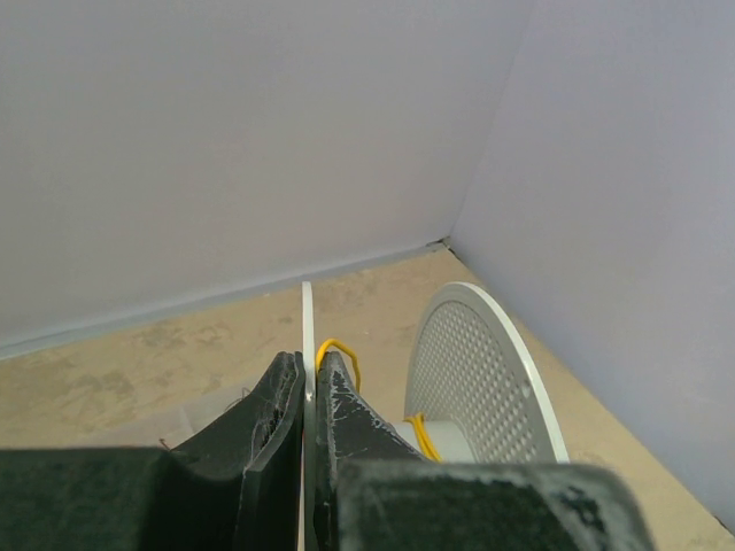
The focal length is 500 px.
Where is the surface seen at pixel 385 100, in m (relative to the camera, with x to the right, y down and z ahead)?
(0.026, -0.270, 0.765)

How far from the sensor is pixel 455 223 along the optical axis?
3.533 feet

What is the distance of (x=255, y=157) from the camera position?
28.13 inches

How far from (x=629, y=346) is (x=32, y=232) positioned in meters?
0.88

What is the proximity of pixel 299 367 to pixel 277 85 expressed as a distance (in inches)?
24.09

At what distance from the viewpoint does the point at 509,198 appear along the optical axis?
937 mm

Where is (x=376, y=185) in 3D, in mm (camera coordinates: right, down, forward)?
(14, -159, 877)

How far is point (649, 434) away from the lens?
2.557 ft

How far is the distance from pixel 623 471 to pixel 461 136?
598mm

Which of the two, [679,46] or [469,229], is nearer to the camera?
[679,46]

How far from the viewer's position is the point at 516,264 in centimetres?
95.6

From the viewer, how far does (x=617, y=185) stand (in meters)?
0.75

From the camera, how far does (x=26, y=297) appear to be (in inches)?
26.25

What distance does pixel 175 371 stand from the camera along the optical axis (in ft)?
2.31

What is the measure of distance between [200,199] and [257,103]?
16.2cm

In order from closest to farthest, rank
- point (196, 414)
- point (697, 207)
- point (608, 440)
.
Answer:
point (196, 414), point (697, 207), point (608, 440)

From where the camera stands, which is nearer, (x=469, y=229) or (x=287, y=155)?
(x=287, y=155)

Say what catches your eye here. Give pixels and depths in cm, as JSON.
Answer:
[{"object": "white spool", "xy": [477, 367], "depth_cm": 18.9}]
